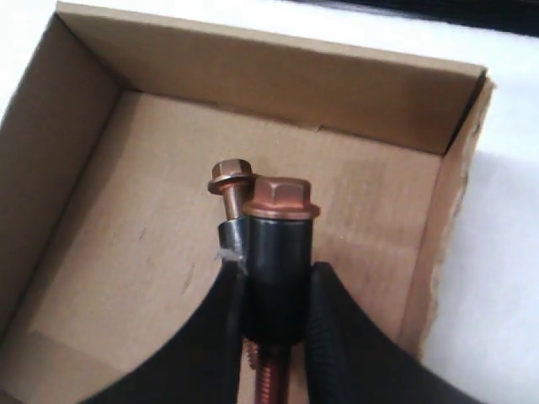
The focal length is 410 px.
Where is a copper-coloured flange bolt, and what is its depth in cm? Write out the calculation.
Location: (281, 198)
Opposite edges: (281, 219), (283, 177)
Span in pixels = √((283 − 281)² + (219 − 177)²) = 42 px
Real span ≈ 1.1 cm
Depth = focal length × real span / span in pixels = 410 × 1.1 / 42 = 10.7 cm
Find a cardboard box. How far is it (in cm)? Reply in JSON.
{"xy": [130, 103], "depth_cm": 18.2}
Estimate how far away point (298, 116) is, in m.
0.162
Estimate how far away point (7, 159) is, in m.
0.143
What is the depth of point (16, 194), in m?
0.150
